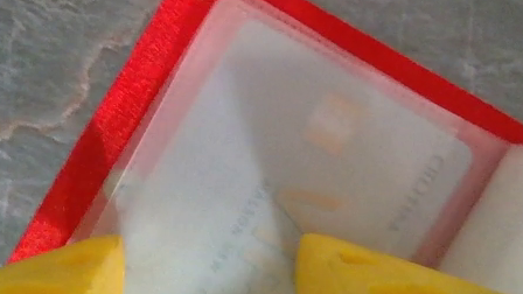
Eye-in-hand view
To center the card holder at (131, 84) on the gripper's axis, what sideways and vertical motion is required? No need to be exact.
Left by 17 millimeters, up by 30 millimeters
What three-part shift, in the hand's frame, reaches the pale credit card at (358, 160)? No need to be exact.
Right by 29 millimeters, up by 20 millimeters, forward by 6 millimeters
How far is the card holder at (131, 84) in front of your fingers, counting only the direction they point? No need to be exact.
19 millimeters
